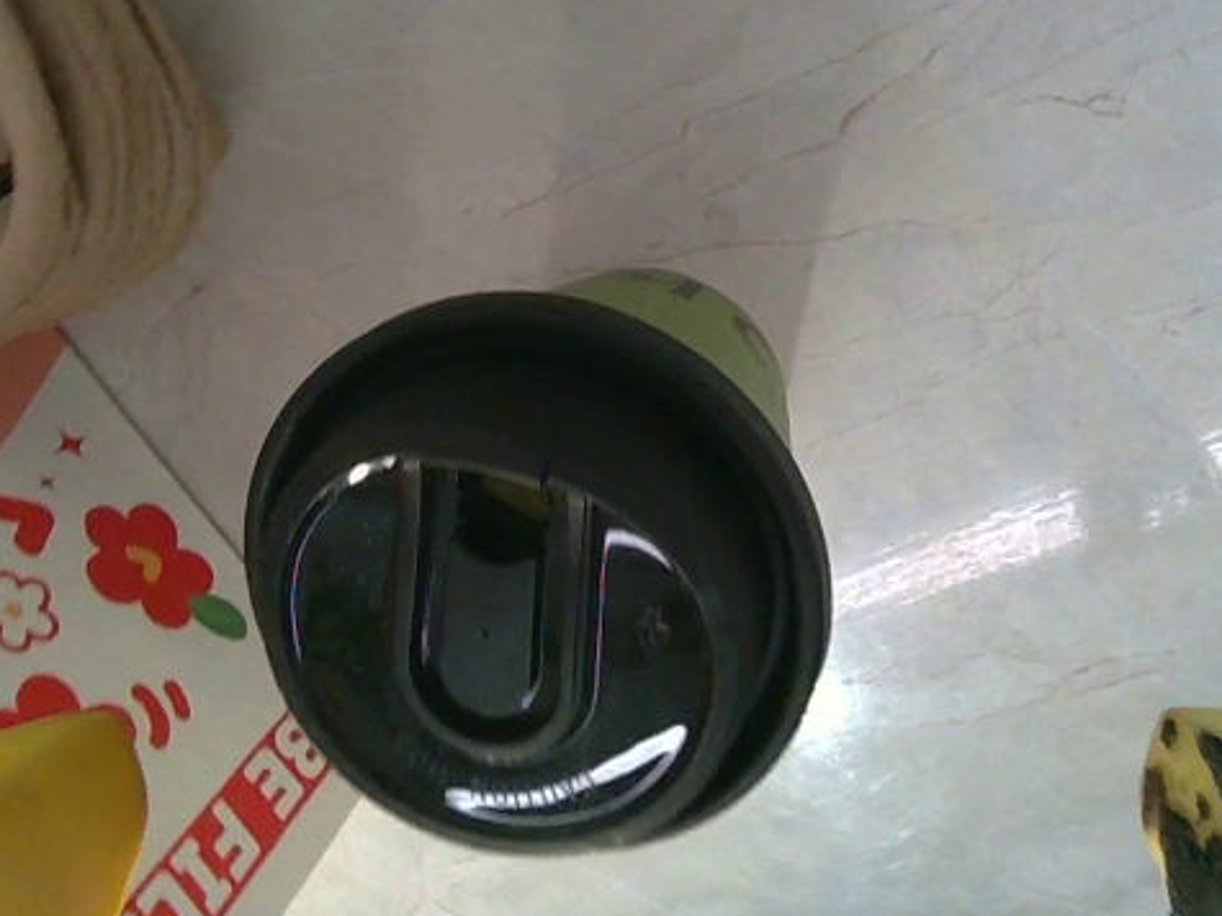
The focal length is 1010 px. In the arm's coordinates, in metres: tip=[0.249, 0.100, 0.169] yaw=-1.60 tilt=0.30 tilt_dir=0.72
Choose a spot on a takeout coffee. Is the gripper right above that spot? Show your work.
Takeout coffee: pixel (538, 567)
Going straight down, the gripper lands at: (697, 593)
Offset right in the image ≈ -0.020 m
Offset up in the image ≈ 0.002 m
Image right, in the arm's axes = (cos(yaw), sin(yaw)) = (cos(-1.60), sin(-1.60)) = (-0.029, -1.000)
Image up, in the arm's axes = (-sin(yaw), cos(yaw)) = (1.000, -0.029)
Move = offset right × image right + offset up × image up = -0.020 × (-0.029, -1.000) + 0.002 × (1.000, -0.029) = (0.003, 0.020) m
Target = tip + move = (0.249, 0.100) + (0.003, 0.020) = (0.252, 0.120) m
Distance to move = √(0.003² + 0.020²) = 0.02022 m
Lined up (within 0.02 m)? 0.02022 ≥ 0.02, so no
